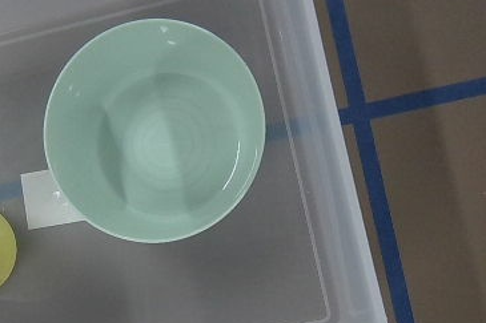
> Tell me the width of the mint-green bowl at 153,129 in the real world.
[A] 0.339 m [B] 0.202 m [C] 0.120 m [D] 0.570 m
C
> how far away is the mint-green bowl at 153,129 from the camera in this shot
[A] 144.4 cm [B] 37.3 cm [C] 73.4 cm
B
